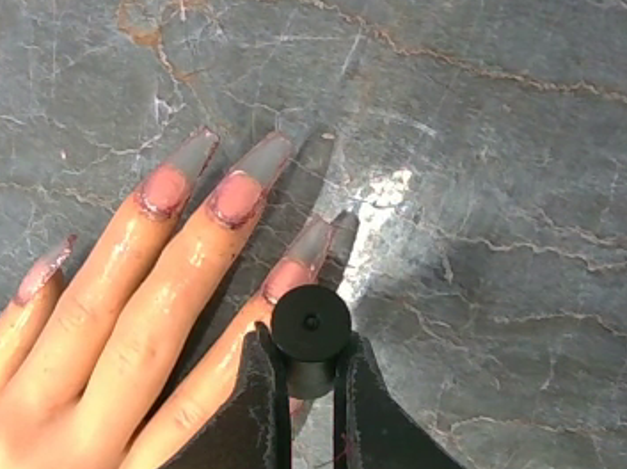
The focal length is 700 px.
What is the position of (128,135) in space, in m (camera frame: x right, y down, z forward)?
(-0.052, -0.027, 0.196)

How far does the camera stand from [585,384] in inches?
5.82

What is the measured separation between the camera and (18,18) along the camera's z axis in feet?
0.690

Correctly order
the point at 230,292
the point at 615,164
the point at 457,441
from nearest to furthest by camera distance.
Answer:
the point at 615,164 → the point at 457,441 → the point at 230,292

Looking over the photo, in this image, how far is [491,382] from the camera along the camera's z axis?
157 millimetres

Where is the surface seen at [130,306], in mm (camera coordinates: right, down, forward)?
(-45, 18, 170)

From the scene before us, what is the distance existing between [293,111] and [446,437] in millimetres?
87

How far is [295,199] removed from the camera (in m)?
0.175

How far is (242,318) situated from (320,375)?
0.137ft

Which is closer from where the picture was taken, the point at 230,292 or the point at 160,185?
the point at 160,185

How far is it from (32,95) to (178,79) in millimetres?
54

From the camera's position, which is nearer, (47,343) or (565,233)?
(565,233)

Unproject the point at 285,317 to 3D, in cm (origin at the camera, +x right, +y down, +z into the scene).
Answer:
(-0.5, 1.5, 12.9)

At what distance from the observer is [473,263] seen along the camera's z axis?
6.14 inches

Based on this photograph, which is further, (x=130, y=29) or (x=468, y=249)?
(x=130, y=29)

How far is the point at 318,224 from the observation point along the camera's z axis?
16.3cm

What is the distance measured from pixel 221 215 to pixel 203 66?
4.7 centimetres

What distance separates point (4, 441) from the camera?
7.19 inches

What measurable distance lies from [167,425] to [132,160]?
7.4cm

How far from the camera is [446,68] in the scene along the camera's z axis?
0.506ft

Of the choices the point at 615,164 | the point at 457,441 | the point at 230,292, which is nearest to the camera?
the point at 615,164

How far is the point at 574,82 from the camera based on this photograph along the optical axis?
143 mm

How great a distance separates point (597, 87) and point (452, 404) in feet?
0.253
